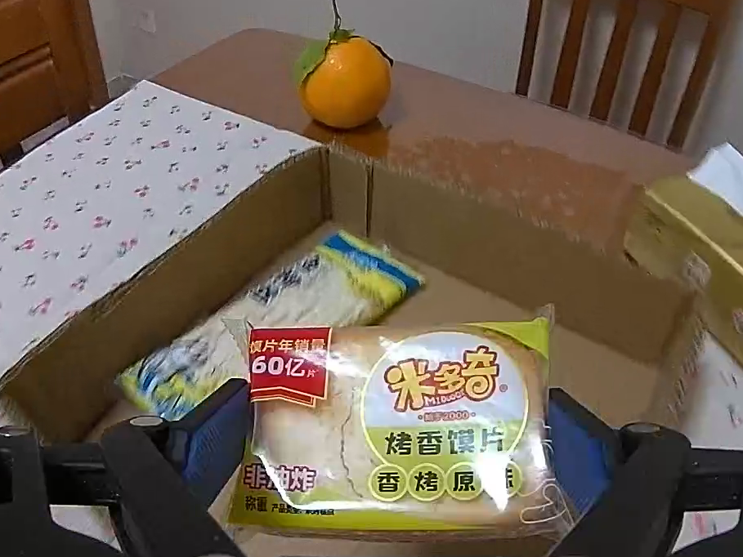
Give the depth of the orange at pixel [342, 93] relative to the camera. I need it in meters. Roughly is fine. approx. 0.49m
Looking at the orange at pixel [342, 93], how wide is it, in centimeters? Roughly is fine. approx. 7cm
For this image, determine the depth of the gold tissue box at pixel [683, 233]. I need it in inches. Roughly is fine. approx. 14in
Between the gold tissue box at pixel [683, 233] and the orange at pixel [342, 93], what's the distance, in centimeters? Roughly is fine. approx. 29cm
